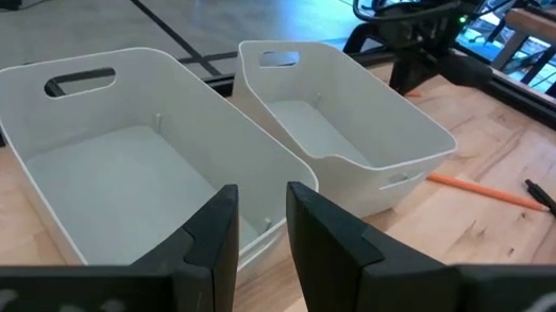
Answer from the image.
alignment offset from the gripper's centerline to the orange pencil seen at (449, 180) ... 238 millimetres right / 122 millimetres down
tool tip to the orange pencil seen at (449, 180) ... 367 millimetres
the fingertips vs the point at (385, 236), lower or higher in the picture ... higher
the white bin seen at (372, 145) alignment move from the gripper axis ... 151 millimetres right / 85 millimetres down
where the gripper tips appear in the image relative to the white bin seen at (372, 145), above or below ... below
